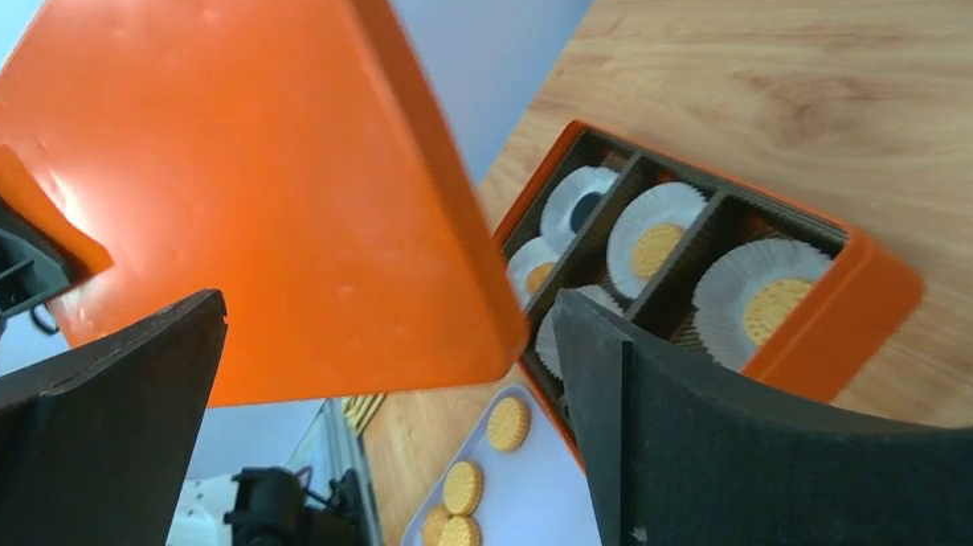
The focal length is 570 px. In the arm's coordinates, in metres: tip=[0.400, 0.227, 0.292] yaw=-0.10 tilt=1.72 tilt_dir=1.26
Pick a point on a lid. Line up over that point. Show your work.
Lid: at (207, 132)
Where the gripper would land: below the image
Offset right in the image ≈ -0.032 m
Offset up in the image ≈ 0.078 m
Image right, in the arm's axes = (cos(yaw), sin(yaw)) = (cos(-0.10), sin(-0.10)) = (0.995, -0.100)
Image up, in the arm's axes = (-sin(yaw), cos(yaw)) = (0.100, 0.995)
Move = offset right * image right + offset up * image up = -0.032 * (0.995, -0.100) + 0.078 * (0.100, 0.995) = (-0.024, 0.081) m
New position = tip + move = (0.400, 0.227) + (-0.024, 0.081) = (0.376, 0.308) m
Distance to move = sqrt((-0.024)^2 + 0.081^2) = 0.084 m
Lined up before moving (within 0.02 m)? 0.084 >= 0.02, so no
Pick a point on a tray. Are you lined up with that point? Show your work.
Tray: at (534, 507)
Where the gripper would land: below the image
Offset right in the image ≈ -0.206 m
Offset up in the image ≈ 0.126 m
Image right, in the arm's axes = (cos(yaw), sin(yaw)) = (cos(-0.10), sin(-0.10)) = (0.995, -0.100)
Image up, in the arm's axes = (-sin(yaw), cos(yaw)) = (0.100, 0.995)
Move = offset right * image right + offset up * image up = -0.206 * (0.995, -0.100) + 0.126 * (0.100, 0.995) = (-0.192, 0.146) m
New position = tip + move = (0.400, 0.227) + (-0.192, 0.146) = (0.208, 0.373) m
Distance to move = sqrt((-0.192)^2 + 0.146^2) = 0.241 m
Lined up (within 0.02 m)? 0.241 >= 0.02, so no
